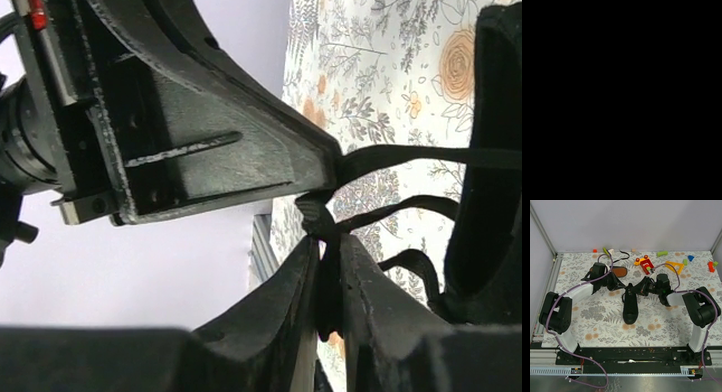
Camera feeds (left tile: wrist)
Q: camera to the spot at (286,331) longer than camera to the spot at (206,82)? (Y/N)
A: N
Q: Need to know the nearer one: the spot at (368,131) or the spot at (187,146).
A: the spot at (187,146)
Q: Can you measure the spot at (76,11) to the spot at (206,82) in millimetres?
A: roughly 56 mm
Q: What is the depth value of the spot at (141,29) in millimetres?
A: roughly 183 mm
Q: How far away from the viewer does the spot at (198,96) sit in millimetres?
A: roughly 180 mm
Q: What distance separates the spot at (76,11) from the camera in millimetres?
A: roughly 187 mm
